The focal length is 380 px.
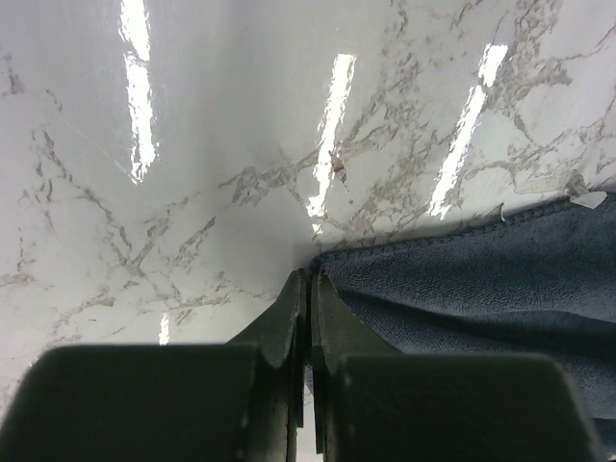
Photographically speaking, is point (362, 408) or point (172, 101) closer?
point (362, 408)

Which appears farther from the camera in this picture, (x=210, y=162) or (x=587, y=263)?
(x=587, y=263)

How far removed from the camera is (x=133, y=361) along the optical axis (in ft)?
0.110

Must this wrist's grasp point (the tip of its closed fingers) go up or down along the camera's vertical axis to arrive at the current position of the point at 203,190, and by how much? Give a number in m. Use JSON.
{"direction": "up", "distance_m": 0.032}

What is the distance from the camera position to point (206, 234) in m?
0.133

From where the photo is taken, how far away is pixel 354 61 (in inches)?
4.30

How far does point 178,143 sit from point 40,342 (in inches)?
4.02

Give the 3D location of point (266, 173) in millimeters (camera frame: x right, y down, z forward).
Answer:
(-16, -19, 124)

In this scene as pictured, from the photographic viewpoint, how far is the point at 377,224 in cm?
14.6

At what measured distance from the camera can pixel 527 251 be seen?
16.0 centimetres

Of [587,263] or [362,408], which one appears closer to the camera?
[362,408]

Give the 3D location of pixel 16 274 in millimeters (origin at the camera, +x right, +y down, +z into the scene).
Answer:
(-101, 14, 127)

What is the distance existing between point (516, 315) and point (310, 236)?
10.5 centimetres

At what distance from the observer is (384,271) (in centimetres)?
15.2

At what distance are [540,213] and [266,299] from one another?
0.392 ft

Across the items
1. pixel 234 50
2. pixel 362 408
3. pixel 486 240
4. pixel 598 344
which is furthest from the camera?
pixel 598 344

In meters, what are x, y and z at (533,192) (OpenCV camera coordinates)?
(0.089, -0.016, 0.152)

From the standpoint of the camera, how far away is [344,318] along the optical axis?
0.096 m

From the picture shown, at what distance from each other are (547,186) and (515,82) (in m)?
0.051

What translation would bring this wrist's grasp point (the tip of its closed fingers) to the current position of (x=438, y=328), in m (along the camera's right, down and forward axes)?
(0.056, 0.023, 0.015)

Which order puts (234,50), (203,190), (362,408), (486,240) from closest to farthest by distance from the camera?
1. (362,408)
2. (234,50)
3. (203,190)
4. (486,240)

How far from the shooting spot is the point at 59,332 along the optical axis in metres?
0.145

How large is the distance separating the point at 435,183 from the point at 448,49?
0.046 meters

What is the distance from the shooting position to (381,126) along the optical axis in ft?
0.403

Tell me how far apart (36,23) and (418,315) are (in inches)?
6.26

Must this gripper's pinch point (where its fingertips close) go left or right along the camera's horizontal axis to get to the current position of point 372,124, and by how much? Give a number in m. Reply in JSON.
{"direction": "right", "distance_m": 0.021}

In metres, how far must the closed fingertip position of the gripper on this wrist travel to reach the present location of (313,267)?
0.005
